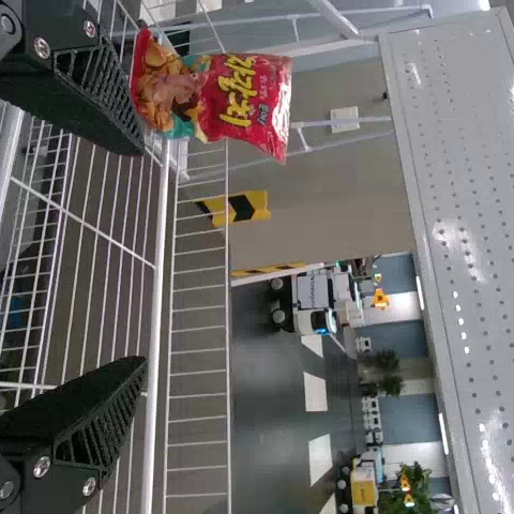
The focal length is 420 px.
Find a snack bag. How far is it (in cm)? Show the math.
Position in the image: (223, 95)
Edges: (203, 141), (220, 54)
Span in the image = √((220 − 203)² + (141 − 54)²) = 89 px
True span ≈ 12.0 cm
Distance from the camera = focal length × true span ÷ span in the image = 420 × 12.0 ÷ 89 = 56.6 cm
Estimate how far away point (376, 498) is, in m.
7.48
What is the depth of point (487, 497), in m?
0.42
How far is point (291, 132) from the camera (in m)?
1.87
